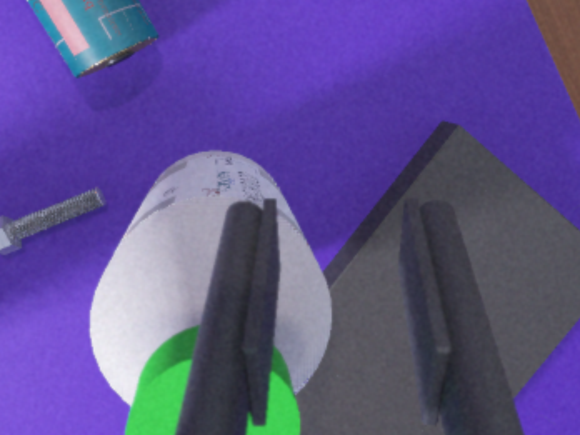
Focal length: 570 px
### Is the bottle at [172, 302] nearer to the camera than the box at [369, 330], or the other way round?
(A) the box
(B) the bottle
(B)

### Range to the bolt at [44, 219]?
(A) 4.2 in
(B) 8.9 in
(B)

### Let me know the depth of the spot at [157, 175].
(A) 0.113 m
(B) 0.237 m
(B)

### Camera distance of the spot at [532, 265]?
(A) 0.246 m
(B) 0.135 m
(A)

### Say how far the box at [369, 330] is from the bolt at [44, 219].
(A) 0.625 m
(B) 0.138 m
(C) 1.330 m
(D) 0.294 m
(B)

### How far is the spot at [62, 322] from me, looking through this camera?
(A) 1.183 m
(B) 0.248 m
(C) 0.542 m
(B)

